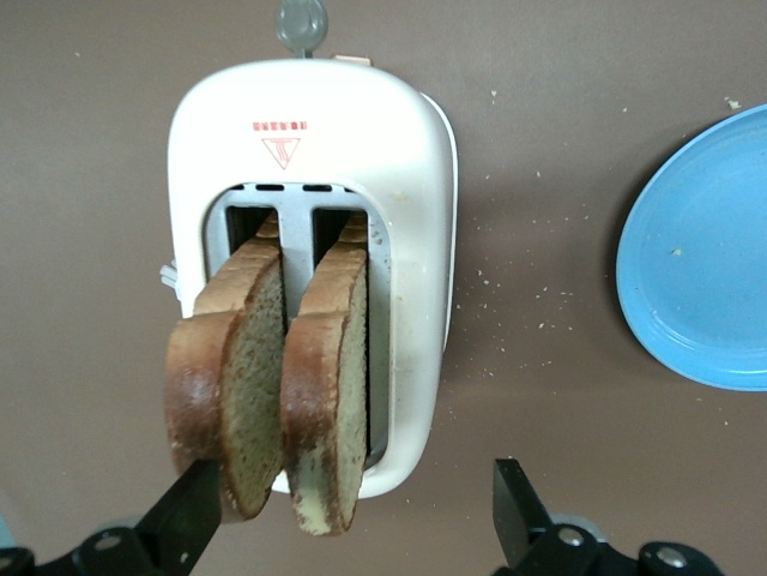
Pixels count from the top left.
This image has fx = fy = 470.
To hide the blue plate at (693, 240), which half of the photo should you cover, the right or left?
right
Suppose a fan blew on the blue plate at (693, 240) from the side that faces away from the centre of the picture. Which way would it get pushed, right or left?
left
